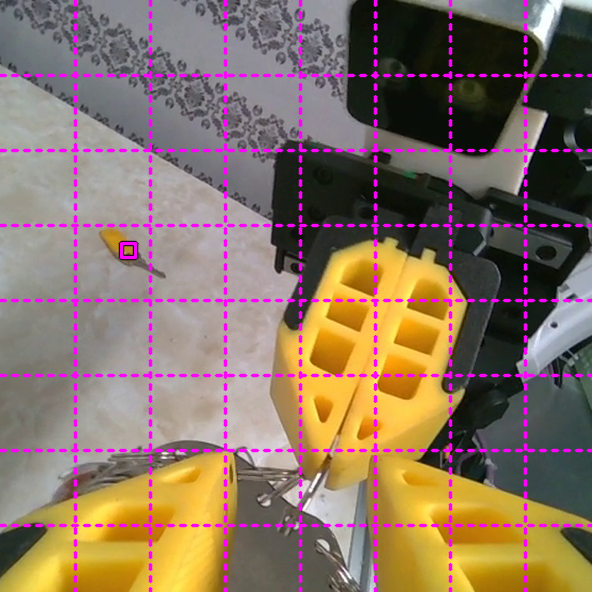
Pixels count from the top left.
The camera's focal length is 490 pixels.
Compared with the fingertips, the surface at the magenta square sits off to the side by 179 mm left.
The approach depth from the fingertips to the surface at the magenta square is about 400 mm.
